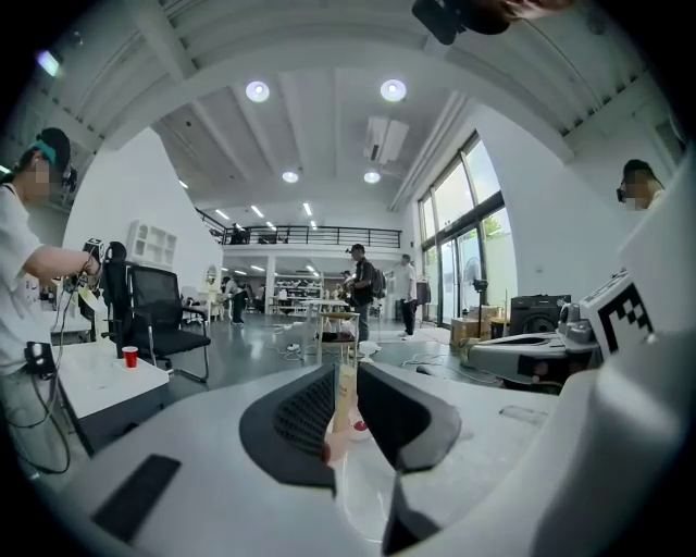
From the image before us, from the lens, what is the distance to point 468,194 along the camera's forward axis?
304.8cm

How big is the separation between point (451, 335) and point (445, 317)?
161.3 cm

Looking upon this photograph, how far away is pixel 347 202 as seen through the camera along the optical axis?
624.5 centimetres

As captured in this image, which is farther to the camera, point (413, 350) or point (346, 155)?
point (346, 155)

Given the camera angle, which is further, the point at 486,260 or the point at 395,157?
the point at 395,157

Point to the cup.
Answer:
(131,357)

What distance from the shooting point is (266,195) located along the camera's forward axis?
5951 mm

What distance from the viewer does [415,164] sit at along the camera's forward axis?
3893 millimetres

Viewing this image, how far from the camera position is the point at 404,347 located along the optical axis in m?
2.56

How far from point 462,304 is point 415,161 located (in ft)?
13.20

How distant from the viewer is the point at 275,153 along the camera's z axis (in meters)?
4.89

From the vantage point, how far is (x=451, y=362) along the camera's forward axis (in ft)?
5.91

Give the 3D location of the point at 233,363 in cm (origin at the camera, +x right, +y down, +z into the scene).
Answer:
(-132.0, 99.5, 156.4)

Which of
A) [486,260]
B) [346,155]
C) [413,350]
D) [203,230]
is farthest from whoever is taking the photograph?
[346,155]

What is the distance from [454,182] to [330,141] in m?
4.04

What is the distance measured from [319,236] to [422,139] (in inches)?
191.11

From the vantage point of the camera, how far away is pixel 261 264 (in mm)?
6125

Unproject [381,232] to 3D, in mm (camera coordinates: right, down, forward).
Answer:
(1353, -1820, 6181)
